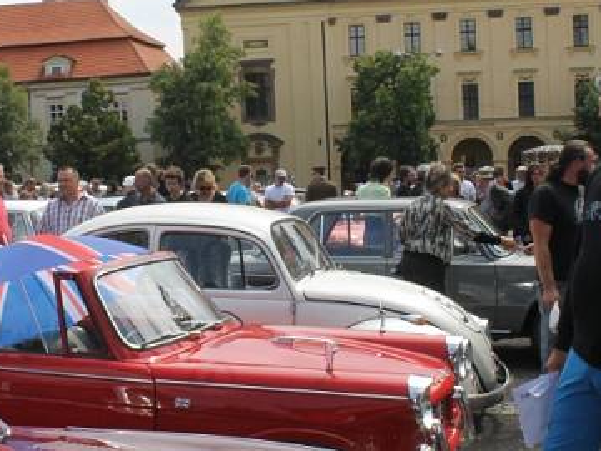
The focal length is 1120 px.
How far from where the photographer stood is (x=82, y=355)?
556 cm

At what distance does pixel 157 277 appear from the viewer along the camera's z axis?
625 centimetres

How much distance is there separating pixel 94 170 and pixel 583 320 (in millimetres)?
60797

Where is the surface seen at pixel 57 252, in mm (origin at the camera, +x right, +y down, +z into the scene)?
(-1279, 141, 5821)

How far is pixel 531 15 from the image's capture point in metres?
73.1

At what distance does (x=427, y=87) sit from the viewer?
66.1 metres

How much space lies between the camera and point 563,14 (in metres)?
72.7

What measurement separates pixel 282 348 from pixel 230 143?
61.0 metres

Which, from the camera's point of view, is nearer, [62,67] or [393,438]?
[393,438]

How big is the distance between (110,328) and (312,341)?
119 centimetres

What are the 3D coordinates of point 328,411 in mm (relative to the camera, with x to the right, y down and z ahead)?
(130, 878, 5320)

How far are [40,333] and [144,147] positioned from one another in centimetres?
6689

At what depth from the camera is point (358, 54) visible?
237 feet

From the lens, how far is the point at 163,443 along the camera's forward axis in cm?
399

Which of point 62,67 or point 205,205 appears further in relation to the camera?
point 62,67

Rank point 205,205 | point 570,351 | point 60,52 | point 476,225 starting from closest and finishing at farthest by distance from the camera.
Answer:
1. point 570,351
2. point 205,205
3. point 476,225
4. point 60,52

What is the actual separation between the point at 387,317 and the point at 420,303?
0.44 metres

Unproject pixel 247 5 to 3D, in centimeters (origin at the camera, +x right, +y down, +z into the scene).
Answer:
(-341, -1404, 7126)

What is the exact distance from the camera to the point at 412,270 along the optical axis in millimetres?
9633

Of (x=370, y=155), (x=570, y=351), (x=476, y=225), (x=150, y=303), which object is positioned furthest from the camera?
(x=370, y=155)

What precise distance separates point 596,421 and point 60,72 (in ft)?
245

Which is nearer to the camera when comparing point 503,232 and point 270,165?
point 503,232

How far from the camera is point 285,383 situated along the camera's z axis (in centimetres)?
540
